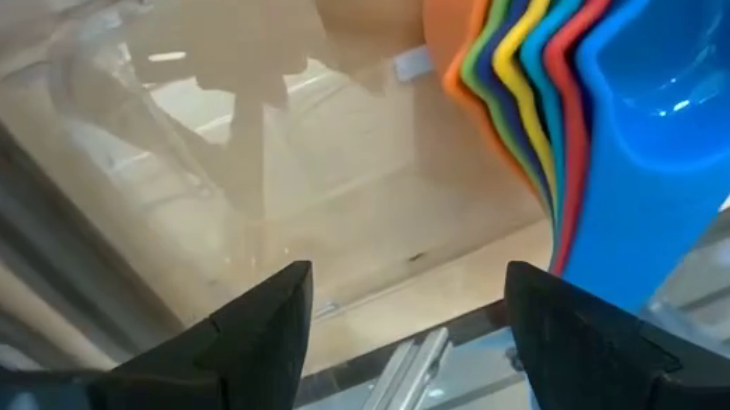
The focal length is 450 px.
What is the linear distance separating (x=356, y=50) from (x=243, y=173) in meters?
0.061

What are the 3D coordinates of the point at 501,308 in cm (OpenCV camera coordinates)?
(7.3, 5.5, 23.7)

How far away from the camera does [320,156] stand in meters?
0.172

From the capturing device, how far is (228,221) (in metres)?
0.180

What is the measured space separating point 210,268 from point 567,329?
0.151 m

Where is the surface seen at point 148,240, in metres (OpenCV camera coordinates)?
(-0.085, 0.014, 0.179)

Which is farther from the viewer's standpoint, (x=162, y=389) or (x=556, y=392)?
(x=556, y=392)

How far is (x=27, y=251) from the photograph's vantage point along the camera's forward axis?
170 mm

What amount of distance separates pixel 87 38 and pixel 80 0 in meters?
0.011

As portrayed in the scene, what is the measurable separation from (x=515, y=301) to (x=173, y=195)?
5.07 inches

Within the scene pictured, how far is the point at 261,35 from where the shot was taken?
0.145 metres

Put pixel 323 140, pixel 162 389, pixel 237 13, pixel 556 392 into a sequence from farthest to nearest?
pixel 323 140 > pixel 237 13 > pixel 556 392 > pixel 162 389

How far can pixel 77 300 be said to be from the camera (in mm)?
188

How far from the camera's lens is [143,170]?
162 millimetres

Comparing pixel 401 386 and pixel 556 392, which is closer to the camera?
pixel 556 392

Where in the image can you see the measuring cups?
(586, 76)

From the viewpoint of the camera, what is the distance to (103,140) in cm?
15.4

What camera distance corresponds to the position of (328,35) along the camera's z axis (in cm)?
14.8
